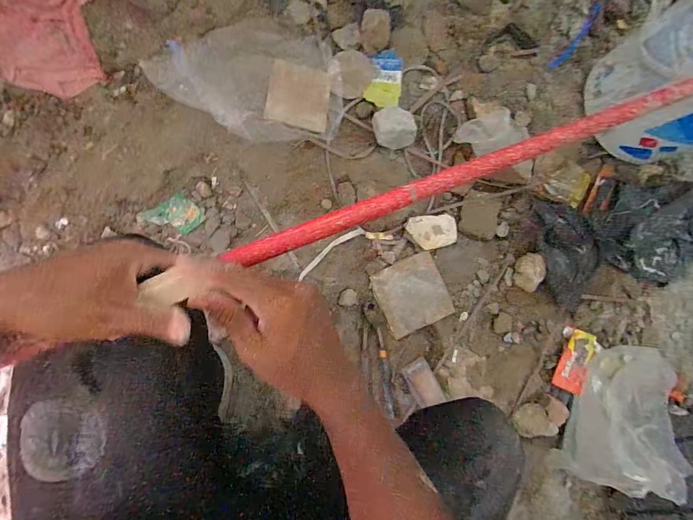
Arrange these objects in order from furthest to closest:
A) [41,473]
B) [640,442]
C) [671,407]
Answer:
[671,407], [640,442], [41,473]

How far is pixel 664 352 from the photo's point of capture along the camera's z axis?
0.798m

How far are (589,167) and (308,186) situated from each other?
615mm

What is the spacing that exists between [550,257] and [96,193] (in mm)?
849

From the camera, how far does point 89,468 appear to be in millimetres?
293

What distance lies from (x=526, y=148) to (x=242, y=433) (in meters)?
0.386

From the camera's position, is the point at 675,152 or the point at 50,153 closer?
the point at 50,153

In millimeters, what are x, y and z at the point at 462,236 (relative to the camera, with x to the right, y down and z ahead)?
(241, -49, 721)

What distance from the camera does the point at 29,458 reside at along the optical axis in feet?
0.954

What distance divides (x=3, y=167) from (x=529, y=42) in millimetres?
1032

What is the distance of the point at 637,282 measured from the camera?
774mm

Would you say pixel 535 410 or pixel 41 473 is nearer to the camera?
pixel 41 473

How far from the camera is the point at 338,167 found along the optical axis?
681 millimetres

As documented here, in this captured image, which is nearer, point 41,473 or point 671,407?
point 41,473

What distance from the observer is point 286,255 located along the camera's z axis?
655mm

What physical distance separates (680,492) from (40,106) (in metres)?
1.310

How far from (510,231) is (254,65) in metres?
0.590

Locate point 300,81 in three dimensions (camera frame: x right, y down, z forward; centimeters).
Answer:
(-8.7, -33.6, 65.5)

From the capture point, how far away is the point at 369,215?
302mm

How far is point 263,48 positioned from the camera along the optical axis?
62.7 centimetres

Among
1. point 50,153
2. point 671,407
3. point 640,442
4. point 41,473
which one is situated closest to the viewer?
point 41,473

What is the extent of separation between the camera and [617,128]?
72.4cm

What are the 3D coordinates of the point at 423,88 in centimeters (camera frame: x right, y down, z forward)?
(16.0, -35.5, 72.1)
